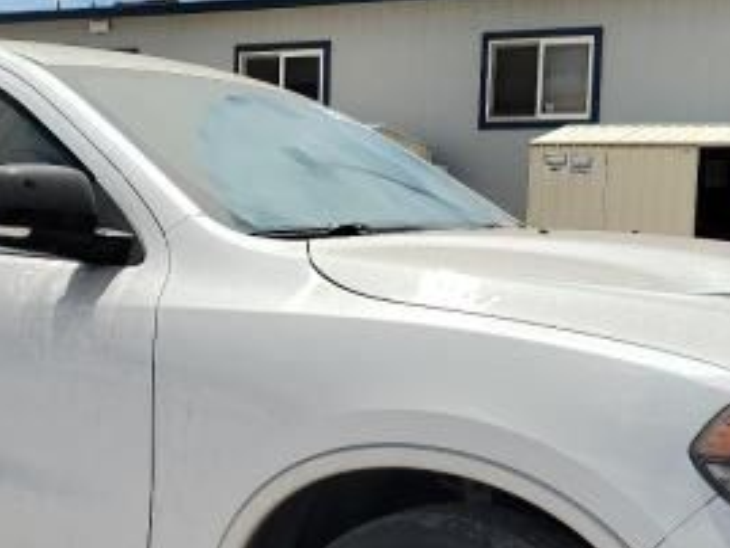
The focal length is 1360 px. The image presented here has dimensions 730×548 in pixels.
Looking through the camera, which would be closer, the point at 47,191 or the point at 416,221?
the point at 47,191

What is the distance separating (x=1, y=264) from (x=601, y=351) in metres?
1.37

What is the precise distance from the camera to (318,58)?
18.2 meters

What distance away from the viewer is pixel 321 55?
1814 centimetres

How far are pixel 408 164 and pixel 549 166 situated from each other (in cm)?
1147

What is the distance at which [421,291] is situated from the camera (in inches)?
99.7

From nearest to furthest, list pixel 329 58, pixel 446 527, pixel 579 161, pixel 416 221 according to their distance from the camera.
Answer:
pixel 446 527, pixel 416 221, pixel 579 161, pixel 329 58

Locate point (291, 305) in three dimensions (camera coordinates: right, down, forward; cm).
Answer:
(-14, 6, 260)

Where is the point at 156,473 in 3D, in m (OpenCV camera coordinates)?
(-0.42, 0.40, 2.68)

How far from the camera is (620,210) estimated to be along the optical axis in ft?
49.0

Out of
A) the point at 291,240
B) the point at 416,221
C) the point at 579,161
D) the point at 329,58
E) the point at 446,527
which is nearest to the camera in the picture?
the point at 446,527

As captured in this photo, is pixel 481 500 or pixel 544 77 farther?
pixel 544 77

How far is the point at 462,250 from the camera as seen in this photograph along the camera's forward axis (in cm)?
288

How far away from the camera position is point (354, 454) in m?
2.46

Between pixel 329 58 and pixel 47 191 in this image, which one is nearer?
pixel 47 191

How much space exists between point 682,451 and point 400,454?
19.3 inches

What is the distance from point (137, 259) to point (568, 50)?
48.2 feet

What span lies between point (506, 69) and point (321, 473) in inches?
598

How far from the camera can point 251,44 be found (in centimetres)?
1848

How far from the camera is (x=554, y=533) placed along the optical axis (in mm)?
2368

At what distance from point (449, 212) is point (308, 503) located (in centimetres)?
113

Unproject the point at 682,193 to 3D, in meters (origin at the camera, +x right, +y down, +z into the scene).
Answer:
(3.30, -0.83, 14.63)

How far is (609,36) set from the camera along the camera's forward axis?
656 inches
